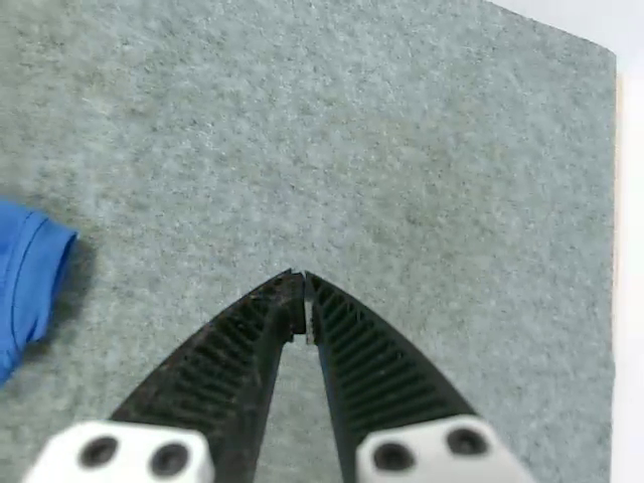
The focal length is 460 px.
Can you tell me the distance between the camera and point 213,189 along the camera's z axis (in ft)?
0.943

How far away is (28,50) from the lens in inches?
10.16

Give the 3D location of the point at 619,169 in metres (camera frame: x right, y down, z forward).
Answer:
(0.275, -0.060, 0.417)

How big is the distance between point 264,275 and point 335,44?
17.3cm

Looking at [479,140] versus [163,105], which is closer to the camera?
[163,105]

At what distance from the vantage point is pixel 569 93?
0.406 metres

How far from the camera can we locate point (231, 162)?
0.294 m

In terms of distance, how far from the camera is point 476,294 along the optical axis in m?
0.352

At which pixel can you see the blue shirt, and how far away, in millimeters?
(25, 273), 227 millimeters

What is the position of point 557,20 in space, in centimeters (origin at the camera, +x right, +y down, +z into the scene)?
(22.0, -19.5, 41.6)

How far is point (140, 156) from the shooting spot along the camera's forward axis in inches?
10.75

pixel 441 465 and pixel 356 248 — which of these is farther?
pixel 356 248

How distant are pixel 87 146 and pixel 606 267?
16.37 inches

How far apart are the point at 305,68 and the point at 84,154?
0.505ft

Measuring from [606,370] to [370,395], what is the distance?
38.9cm

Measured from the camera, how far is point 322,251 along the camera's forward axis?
0.310 metres

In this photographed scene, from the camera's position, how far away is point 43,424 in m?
0.242

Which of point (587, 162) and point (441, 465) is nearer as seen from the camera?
point (441, 465)
